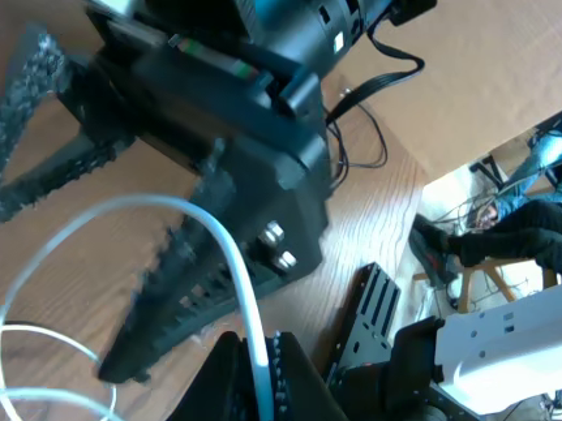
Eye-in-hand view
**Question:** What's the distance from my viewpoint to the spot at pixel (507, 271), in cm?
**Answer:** 224.8cm

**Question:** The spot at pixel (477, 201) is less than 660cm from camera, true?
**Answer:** Yes

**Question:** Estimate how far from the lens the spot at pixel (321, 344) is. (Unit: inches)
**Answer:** 19.7in

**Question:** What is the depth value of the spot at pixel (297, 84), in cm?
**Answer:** 11.7cm

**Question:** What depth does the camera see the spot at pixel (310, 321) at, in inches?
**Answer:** 19.9in

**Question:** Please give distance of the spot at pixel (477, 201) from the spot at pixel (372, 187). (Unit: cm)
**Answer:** 301.1cm

